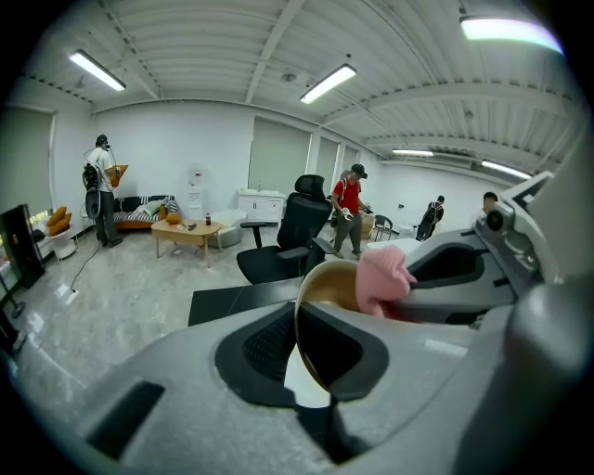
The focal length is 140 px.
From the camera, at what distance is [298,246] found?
1246mm

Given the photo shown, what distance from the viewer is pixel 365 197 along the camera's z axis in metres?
4.784

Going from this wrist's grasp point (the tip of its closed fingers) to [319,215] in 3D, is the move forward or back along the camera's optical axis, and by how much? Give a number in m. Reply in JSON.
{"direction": "forward", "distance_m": 0.991}

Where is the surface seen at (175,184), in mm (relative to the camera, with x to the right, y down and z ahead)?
(-2522, -1023, 2296)

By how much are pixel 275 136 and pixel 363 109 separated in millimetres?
2032

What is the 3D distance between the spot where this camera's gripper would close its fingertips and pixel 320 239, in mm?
360

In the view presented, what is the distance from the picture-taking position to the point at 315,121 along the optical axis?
296.8cm

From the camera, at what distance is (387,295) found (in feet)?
0.258

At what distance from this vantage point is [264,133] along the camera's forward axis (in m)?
2.833

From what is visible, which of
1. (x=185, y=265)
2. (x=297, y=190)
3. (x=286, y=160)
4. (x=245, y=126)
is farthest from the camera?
(x=286, y=160)

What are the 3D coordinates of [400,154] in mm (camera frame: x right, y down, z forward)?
(3608, -2749, 3850)

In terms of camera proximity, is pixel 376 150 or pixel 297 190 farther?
pixel 376 150

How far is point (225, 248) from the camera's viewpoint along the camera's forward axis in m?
2.039

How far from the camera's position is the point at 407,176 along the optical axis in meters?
3.901

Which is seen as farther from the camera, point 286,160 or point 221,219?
point 286,160

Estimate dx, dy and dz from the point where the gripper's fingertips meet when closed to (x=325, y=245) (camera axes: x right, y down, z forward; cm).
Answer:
(8.2, -1.5, 32.7)

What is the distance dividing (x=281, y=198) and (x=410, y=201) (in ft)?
14.145

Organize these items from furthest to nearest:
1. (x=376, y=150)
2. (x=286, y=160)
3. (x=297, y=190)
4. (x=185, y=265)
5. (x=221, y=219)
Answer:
(x=376, y=150) > (x=286, y=160) > (x=221, y=219) > (x=185, y=265) > (x=297, y=190)

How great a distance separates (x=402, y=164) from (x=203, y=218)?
616.5cm

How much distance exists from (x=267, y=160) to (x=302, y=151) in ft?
3.210

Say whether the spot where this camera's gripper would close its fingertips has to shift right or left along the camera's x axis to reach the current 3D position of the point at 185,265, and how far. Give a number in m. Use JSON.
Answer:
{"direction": "left", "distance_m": 1.420}

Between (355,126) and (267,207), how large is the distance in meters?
3.184

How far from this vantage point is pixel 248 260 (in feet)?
3.745

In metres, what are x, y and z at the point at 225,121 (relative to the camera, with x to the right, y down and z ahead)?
(-1.511, -2.375, 2.332)

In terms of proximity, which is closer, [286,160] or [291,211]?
[291,211]

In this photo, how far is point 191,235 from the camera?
1.375 meters

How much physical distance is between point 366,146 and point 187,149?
4.855 meters
